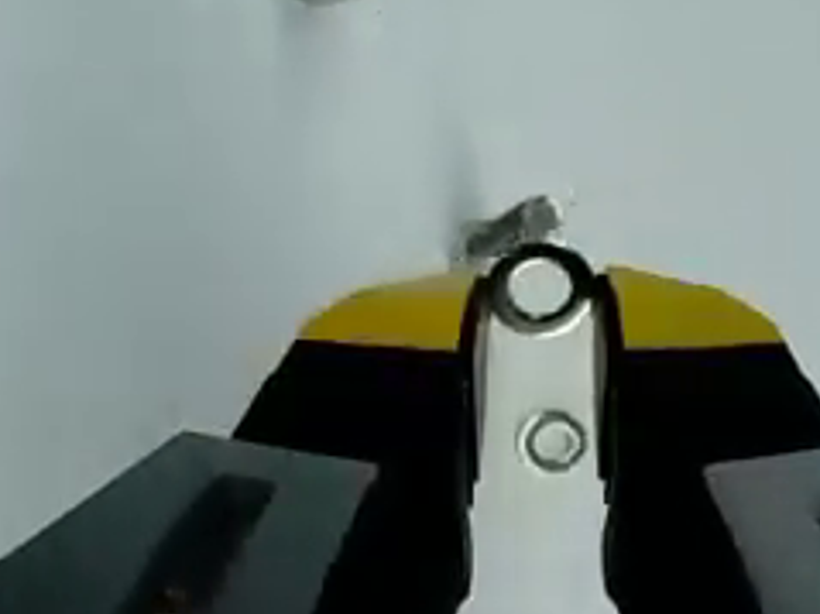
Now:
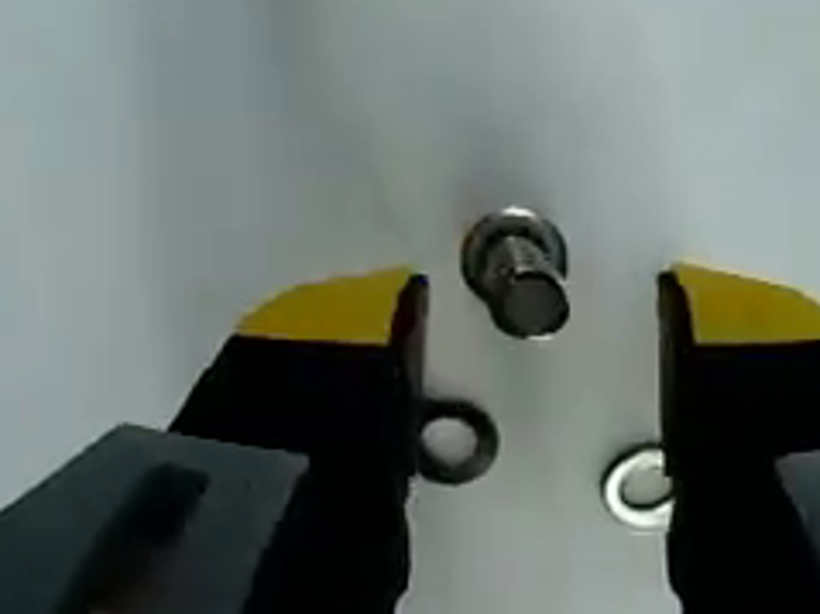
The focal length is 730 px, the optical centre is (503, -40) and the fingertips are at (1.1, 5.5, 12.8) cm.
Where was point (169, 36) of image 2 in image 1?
[212, 98]
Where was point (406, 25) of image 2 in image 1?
[396, 108]
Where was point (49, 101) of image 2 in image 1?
[101, 141]
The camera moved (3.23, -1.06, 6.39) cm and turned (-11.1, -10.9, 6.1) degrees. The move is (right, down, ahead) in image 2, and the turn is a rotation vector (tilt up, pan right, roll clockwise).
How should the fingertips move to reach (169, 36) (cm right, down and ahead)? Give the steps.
Same point in image 1: (212, 98)
Lens distortion: significant, but it mostly cancels in the depth
With the camera's turn undone = (212, 98) rotated by (11.1, 10.9, -6.1) degrees = (375, -28)
Parallax in x = 375 - 169 = 206 px
Pixels from centre = 375 - 503 = -128 px
Depth = (focal length × move right - pixels from centre × move ahead) / parallax = (730 × 3.23 - (-128) × 6.39) / 206 = (2357.9 - (-817.92)) / 206 = 3175.82 / 206 = 15.4 cm
Right of the camera ≈ -7.6 cm
Down from the camera ≈ 1.7 cm
Offset = (right, down, depth) - fingertips = (-7.6, 1.7, 15.4) - (1.1, 5.5, 12.8) = (-8.7, -3.8, 2.6) cm
Between the fingers? no
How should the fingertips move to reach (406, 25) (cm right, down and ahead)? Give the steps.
Same point in image 1: (396, 108)
Lens distortion: small
With the camera's turn undone = (396, 108) rotated by (11.1, 10.9, -6.1) degrees = (545, -33)
Parallax in x = 545 - 406 = 139 px
Pixels from centre = 545 - 503 = 42 px
Depth = (focal length × move right - pixels from centre × move ahead) / parallax = (730 × 3.23 - 42 × 6.39) / 139 = (2357.9 - 268.38) / 139 = 2089.52 / 139 = 15.0 cm
Right of the camera = (x - centre x) × depth / focal length = (406 - 503) × 15.0 / 730 = -2.0 cm
Down from the camera = (y - centre y) × depth / focal length = (25 - (-40)) × 15.0 / 730 = 1.3 cm
Offset = (right, down, depth) - fingertips = (-2.0, 1.3, 15.0) - (1.1, 5.5, 12.8) = (-3.1, -4.2, 2.2) cm
Between the fingers? no
